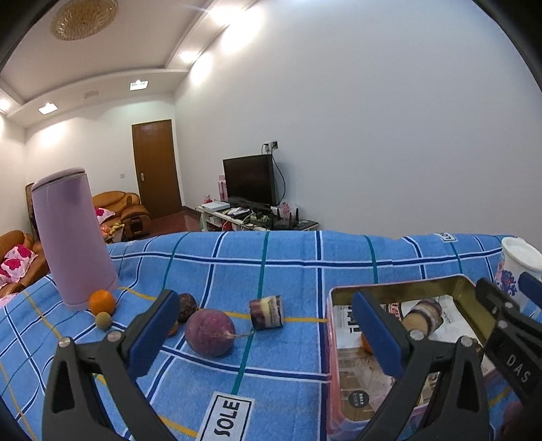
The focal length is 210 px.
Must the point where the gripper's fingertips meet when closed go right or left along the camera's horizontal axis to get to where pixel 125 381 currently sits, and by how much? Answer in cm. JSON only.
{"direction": "left", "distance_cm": 4.2}

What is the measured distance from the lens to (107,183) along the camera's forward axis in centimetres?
318.7

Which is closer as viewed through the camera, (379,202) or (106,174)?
(379,202)

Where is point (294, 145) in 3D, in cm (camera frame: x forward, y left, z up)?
(156.5, -23.9, 70.4)

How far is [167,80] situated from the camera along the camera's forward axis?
2.96 meters

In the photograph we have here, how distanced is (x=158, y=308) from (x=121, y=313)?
24.2 cm

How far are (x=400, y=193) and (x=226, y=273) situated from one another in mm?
1160

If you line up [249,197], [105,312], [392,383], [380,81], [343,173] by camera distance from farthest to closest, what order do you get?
1. [249,197]
2. [343,173]
3. [380,81]
4. [105,312]
5. [392,383]

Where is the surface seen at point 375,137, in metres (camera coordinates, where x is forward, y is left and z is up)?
(1.042, -0.672, 0.574)

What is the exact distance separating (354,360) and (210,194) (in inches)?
122.24

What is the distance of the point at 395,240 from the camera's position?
10.88 inches

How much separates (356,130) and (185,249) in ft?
4.16

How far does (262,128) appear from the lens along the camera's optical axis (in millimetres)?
1793

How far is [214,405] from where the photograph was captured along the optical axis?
12.8cm

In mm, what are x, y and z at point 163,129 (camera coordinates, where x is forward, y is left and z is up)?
(3662, 2184, 2205)

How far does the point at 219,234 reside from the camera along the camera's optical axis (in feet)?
1.16

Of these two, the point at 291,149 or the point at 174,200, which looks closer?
the point at 291,149

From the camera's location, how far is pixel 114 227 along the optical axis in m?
1.87

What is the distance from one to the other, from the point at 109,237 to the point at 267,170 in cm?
163.3

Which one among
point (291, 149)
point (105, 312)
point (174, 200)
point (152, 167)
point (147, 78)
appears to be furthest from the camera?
point (174, 200)

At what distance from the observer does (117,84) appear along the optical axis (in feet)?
7.71

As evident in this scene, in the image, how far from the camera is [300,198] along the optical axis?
1.67 metres

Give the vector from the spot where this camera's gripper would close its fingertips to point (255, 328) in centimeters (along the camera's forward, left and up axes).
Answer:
(8.3, 1.1, -7.2)

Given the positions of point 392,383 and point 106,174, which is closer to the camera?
point 392,383

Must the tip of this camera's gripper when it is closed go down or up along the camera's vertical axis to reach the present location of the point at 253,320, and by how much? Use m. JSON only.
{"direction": "down", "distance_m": 0.060}

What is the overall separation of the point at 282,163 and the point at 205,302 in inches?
64.12

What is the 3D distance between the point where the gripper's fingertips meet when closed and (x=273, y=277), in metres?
0.15
